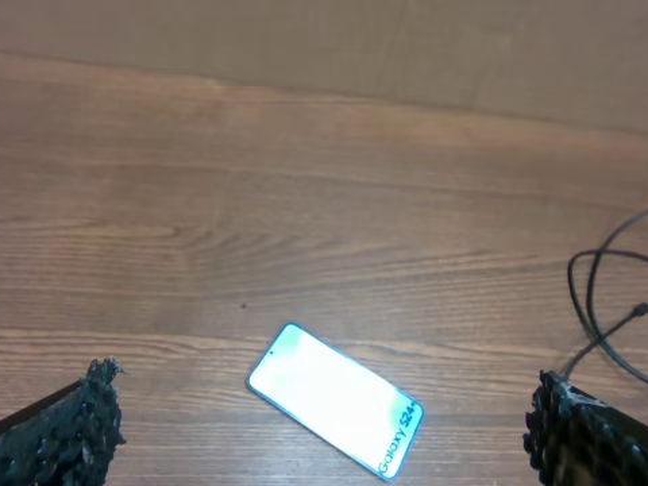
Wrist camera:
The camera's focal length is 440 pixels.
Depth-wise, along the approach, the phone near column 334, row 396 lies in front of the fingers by 23.2 cm.
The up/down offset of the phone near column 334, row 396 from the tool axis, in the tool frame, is 23.4 cm down.
